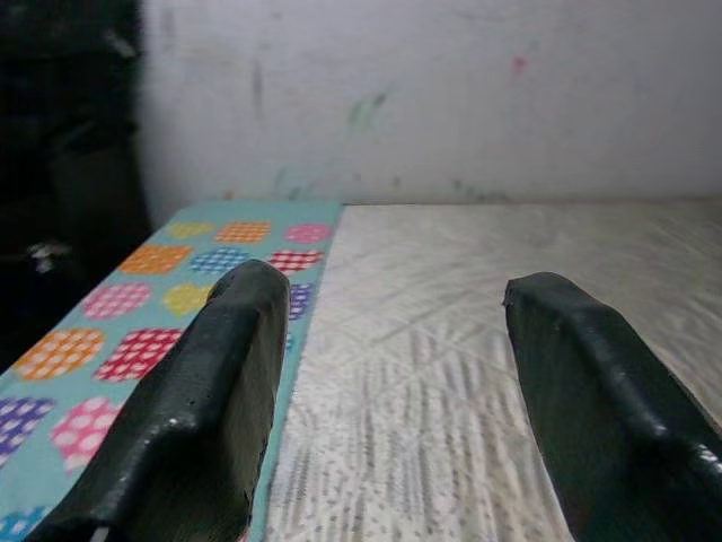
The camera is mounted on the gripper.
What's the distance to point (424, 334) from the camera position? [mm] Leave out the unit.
799
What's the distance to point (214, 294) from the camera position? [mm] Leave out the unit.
85
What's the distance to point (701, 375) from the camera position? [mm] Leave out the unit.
689
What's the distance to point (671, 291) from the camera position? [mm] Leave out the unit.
909
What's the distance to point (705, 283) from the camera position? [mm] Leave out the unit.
933
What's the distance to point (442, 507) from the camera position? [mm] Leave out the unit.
506
